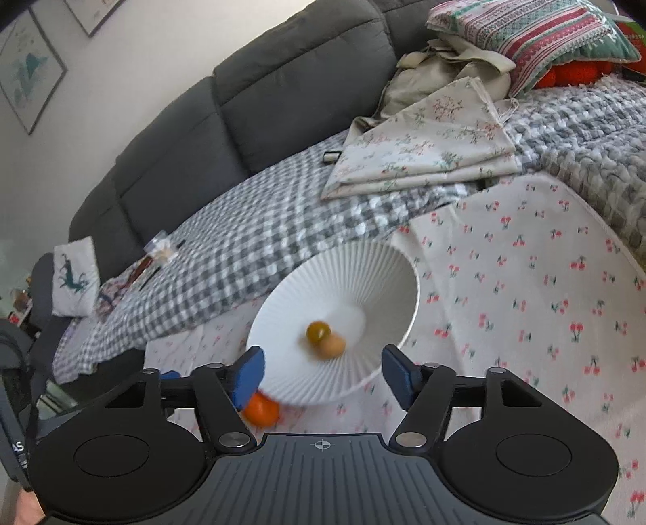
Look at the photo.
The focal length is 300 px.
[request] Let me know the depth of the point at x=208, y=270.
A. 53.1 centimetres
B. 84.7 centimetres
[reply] A.
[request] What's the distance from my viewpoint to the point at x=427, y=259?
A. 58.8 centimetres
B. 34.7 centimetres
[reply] B.
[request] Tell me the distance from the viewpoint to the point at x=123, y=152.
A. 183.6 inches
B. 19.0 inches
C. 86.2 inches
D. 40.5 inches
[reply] D.
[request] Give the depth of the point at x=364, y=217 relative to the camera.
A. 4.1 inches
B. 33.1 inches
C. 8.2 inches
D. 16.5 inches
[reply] D.
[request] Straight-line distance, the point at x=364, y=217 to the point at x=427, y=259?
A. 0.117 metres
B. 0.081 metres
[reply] A.
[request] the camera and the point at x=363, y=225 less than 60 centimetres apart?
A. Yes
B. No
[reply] A.
